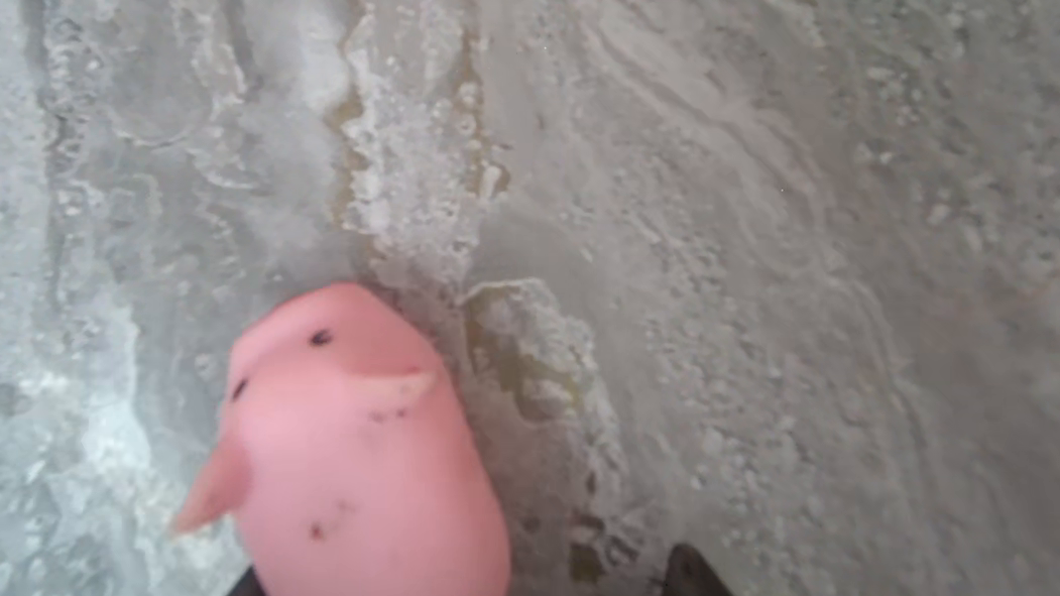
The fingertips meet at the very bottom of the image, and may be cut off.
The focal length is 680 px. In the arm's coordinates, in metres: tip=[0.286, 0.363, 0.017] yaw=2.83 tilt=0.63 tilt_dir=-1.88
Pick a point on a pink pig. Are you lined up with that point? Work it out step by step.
Pink pig: pixel (360, 500)
Going straight down, the gripper lands at: (473, 592)
Gap right in the image ≈ -0.013 m
Gap up in the image ≈ 0.017 m
Image right, in the arm's axes = (cos(yaw), sin(yaw)) = (cos(2.83), sin(2.83)) = (-0.952, 0.307)
Image up, in the arm's axes = (-sin(yaw), cos(yaw)) = (-0.307, -0.952)
Move = gap right * image right + gap up * image up = -0.013 * (-0.952, 0.307) + 0.017 * (-0.307, -0.952) = (0.007, -0.020) m
New position = tip + move = (0.286, 0.363) + (0.007, -0.020) = (0.293, 0.343) m
Distance to move = sqrt(0.007^2 + (-0.020)^2) = 0.021 m
Lined up (within 0.02 m)? 0.021 >= 0.02, so no
